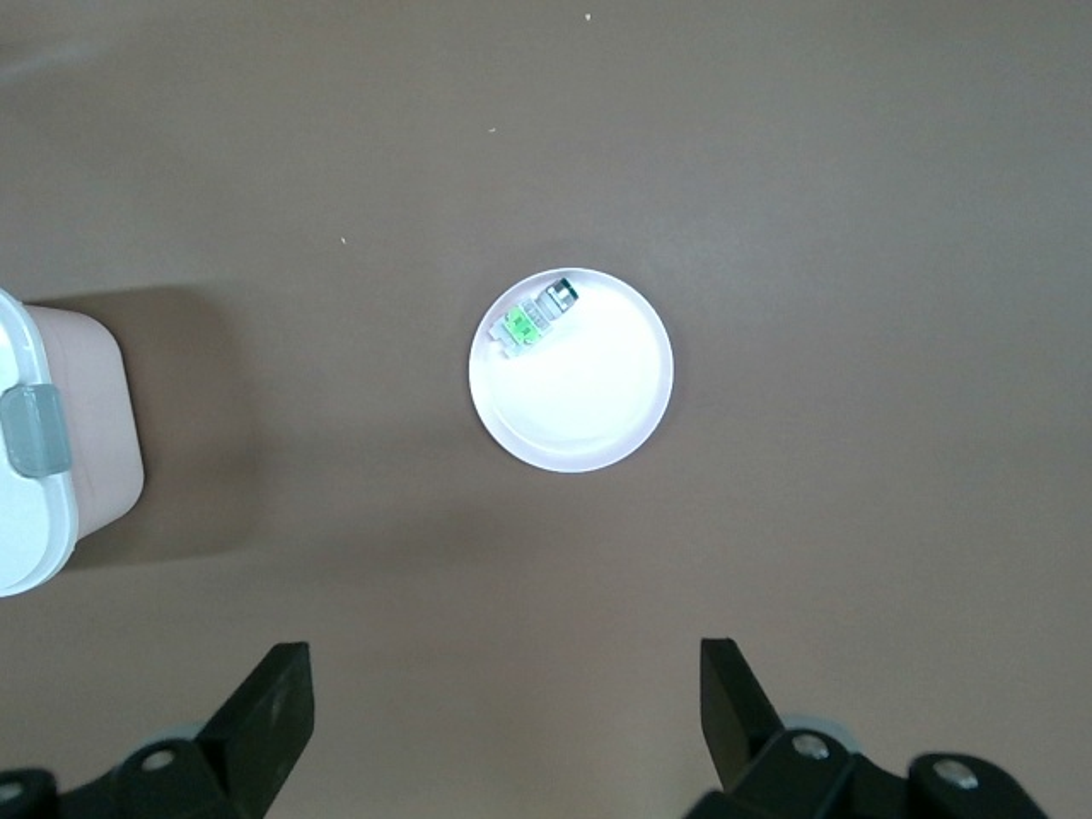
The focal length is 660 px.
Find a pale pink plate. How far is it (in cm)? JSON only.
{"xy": [596, 412], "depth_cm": 61.6}
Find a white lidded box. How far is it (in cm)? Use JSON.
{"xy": [41, 531], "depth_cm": 47.7}
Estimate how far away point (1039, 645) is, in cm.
63.7
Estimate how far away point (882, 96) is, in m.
0.584
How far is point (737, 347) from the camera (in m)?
0.610
